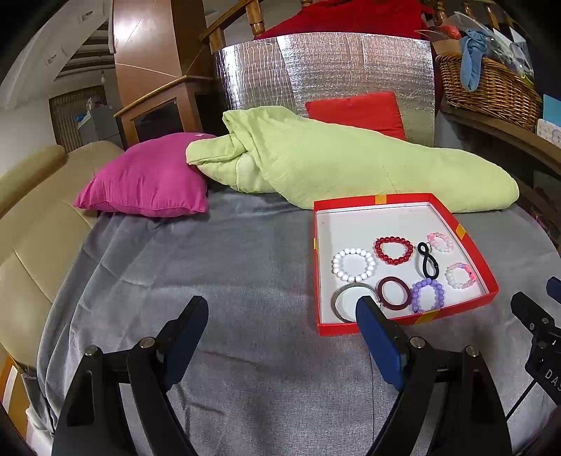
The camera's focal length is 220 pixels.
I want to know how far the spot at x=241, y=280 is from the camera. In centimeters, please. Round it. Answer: 32 centimeters
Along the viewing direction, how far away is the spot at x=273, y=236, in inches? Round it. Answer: 16 inches
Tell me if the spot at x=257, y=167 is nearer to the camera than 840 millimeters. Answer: yes
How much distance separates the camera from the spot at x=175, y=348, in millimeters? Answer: 70 millimeters
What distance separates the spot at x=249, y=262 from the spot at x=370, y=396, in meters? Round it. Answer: 0.27 meters
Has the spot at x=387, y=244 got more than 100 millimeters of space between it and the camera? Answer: yes
